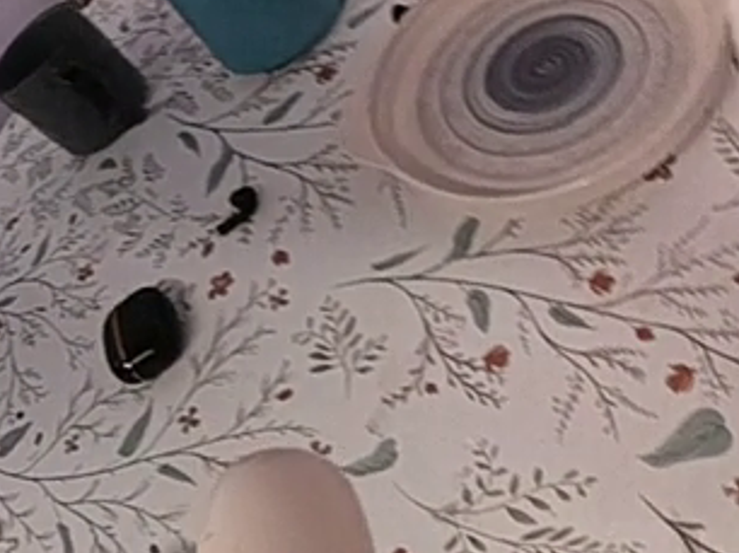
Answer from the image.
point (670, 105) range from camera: 34.2 cm
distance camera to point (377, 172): 42.8 cm
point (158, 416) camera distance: 41.3 cm
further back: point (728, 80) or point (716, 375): point (728, 80)
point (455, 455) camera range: 32.1 cm
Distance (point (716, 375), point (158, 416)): 27.2 cm
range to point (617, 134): 35.0 cm
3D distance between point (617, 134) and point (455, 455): 15.5 cm
